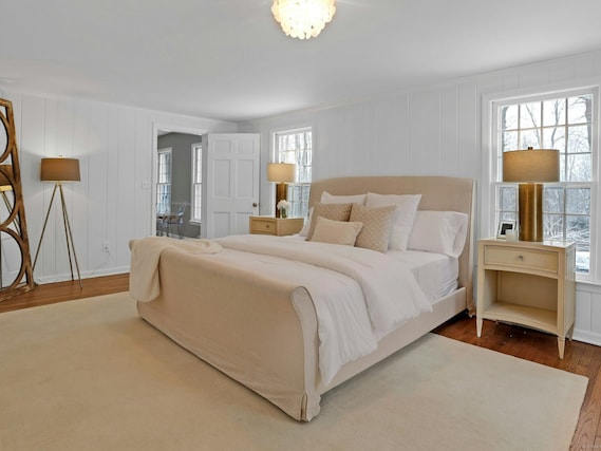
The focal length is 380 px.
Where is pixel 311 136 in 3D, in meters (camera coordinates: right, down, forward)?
(0.15, -1.24, 5.31)

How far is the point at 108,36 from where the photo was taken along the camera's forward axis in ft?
9.49

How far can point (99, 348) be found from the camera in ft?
9.05

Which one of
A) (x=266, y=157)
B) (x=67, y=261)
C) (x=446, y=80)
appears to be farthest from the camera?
(x=266, y=157)

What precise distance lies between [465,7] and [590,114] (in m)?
1.58

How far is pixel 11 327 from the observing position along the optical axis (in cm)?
315

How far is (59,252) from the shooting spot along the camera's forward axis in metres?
4.84

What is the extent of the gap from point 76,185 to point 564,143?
5412 millimetres

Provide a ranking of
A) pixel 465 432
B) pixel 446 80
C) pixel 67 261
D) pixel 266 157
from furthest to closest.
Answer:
1. pixel 266 157
2. pixel 67 261
3. pixel 446 80
4. pixel 465 432

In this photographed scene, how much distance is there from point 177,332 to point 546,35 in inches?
135

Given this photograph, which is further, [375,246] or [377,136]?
[377,136]

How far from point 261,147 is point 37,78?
9.67 ft

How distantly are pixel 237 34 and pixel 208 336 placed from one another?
2182mm

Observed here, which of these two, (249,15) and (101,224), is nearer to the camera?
(249,15)

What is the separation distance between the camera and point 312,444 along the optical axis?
5.60 ft

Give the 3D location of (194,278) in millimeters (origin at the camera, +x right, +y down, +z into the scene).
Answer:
(-710, 355, 2560)

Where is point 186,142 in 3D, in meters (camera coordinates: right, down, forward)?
(-2.44, -1.79, 8.15)

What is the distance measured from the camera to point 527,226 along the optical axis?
9.80ft

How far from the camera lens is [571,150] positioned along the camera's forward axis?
318 cm

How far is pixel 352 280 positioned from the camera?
218 centimetres

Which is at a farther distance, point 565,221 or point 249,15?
point 565,221

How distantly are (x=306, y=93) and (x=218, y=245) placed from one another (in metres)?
2.31

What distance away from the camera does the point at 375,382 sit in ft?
7.46
